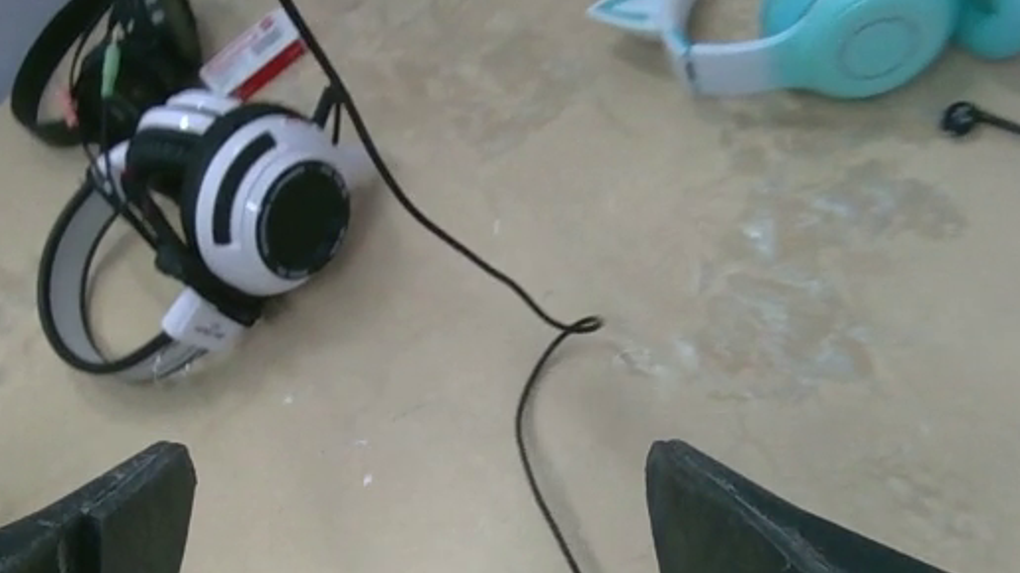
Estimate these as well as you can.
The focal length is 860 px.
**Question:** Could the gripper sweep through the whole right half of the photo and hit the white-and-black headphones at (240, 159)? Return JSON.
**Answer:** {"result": "no"}

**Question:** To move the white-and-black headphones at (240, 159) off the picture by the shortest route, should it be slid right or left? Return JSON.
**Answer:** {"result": "left"}

